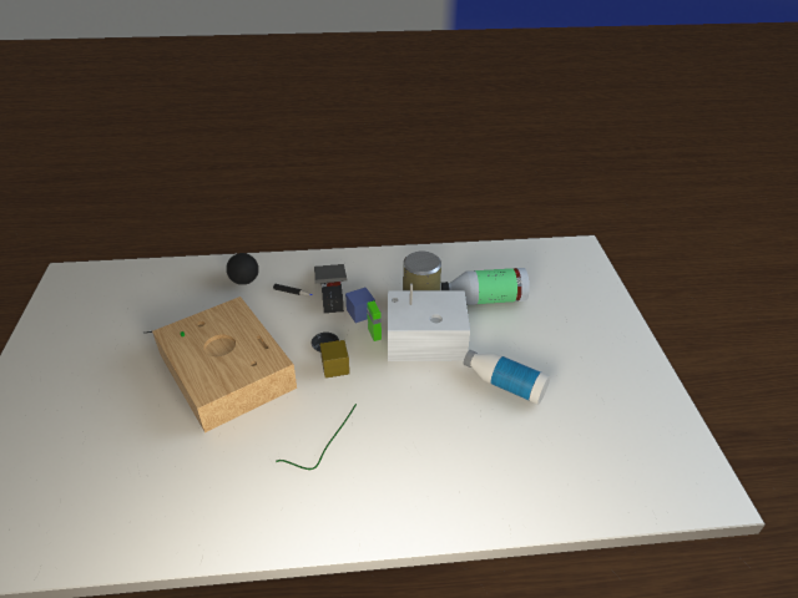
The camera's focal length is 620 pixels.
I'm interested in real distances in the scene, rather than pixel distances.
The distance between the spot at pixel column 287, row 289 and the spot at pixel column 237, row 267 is 11.0cm.
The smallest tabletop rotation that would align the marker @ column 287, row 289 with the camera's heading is 72 degrees.
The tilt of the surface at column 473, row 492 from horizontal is 0 degrees.
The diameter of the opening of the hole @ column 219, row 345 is 5.5cm.
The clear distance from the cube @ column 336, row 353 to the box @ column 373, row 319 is 6.5cm.
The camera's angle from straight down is 49 degrees.
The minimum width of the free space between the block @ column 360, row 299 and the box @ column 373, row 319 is 2.6cm.
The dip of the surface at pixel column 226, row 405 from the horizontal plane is 90 degrees.
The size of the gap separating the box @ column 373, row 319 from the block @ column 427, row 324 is 1.2cm.
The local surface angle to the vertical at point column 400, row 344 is 0 degrees.
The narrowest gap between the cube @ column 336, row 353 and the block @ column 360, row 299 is 9.3cm.
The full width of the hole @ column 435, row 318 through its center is 2.4cm.
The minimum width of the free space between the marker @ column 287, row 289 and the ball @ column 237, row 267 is 4.1cm.
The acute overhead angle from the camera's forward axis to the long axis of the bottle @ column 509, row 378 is 59 degrees.
